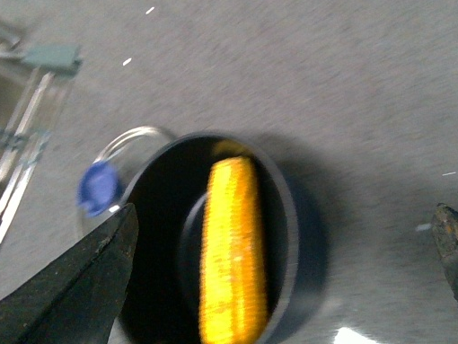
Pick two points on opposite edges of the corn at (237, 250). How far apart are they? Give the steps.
True size ≈ 4.8 cm
Edges: (202, 250), (261, 250)
Size in the image = 261 - 202 = 59 px
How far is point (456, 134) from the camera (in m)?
0.283
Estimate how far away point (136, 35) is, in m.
0.553
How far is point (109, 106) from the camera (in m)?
0.521
